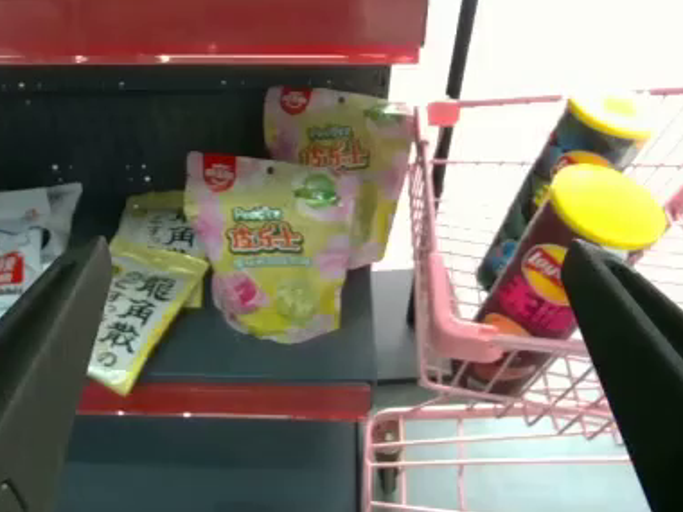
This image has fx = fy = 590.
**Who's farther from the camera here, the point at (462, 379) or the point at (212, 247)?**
point at (212, 247)

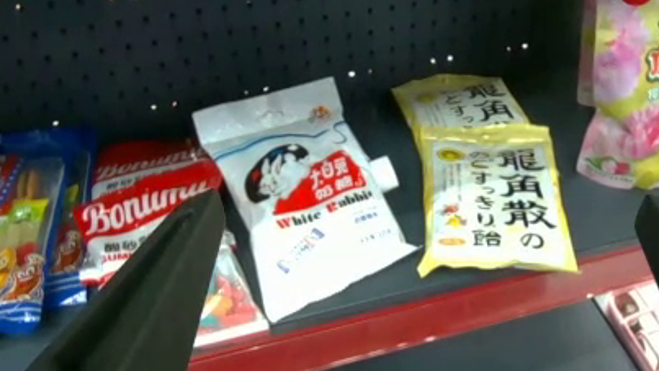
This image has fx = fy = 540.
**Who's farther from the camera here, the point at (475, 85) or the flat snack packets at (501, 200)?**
point at (475, 85)

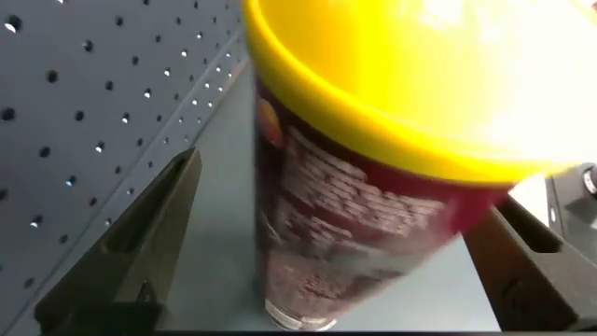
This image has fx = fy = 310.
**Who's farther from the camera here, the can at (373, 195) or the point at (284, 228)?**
point at (284, 228)

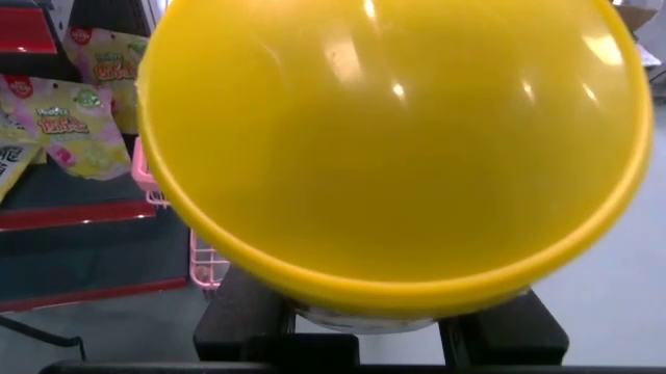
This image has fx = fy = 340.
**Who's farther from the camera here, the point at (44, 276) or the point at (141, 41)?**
point at (44, 276)

